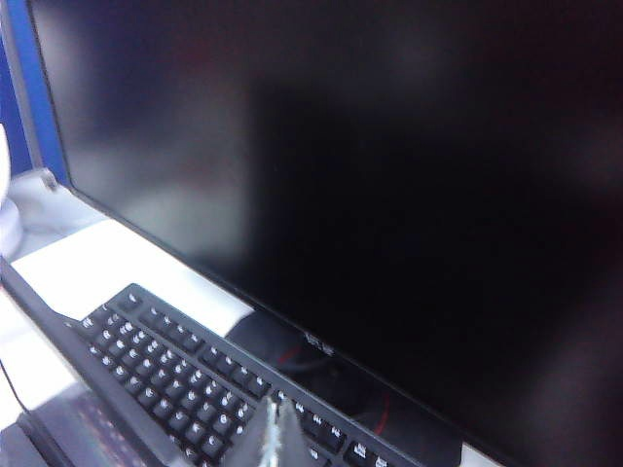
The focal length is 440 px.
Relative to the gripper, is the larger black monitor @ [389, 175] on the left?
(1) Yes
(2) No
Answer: 2
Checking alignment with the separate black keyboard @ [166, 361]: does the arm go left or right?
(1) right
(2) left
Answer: 2
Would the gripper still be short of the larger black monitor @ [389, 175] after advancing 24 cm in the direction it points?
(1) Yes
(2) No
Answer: 2
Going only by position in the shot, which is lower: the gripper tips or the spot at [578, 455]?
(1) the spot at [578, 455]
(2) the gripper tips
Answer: 1
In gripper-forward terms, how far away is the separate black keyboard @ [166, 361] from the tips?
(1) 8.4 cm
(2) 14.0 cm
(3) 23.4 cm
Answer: 3
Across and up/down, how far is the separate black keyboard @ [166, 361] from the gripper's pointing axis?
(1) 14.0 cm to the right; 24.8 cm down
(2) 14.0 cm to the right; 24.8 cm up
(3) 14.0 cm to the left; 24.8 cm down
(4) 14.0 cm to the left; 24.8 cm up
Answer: 3
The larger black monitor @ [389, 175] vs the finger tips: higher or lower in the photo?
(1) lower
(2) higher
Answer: 2
